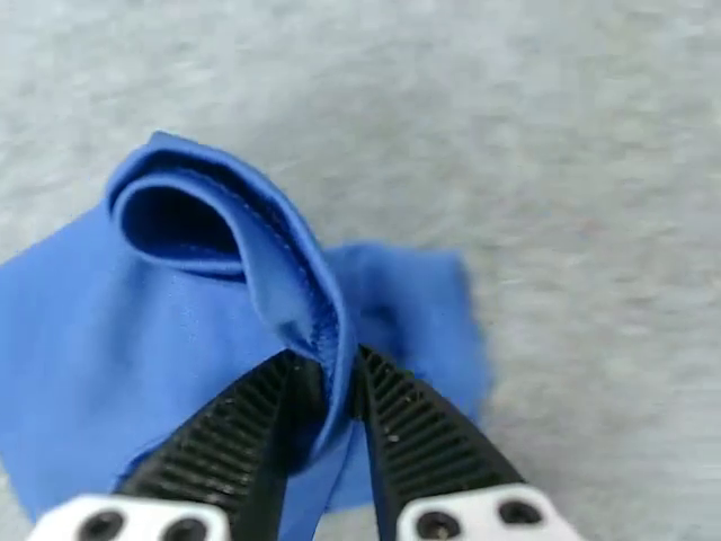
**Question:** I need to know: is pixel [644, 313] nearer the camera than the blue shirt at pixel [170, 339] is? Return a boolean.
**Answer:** False

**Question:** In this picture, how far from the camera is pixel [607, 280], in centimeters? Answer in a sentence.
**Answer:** The distance between the lens and pixel [607, 280] is 20.5 cm.

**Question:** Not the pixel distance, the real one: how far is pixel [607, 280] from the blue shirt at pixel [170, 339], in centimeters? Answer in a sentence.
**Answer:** The segment joining pixel [607, 280] and the blue shirt at pixel [170, 339] has a length of 16.6 cm.

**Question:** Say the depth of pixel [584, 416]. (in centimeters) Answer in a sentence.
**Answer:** In camera coordinates, pixel [584, 416] has a depth of 21.2 cm.

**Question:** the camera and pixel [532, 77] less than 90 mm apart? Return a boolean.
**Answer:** False

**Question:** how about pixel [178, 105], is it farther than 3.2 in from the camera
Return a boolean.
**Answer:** True

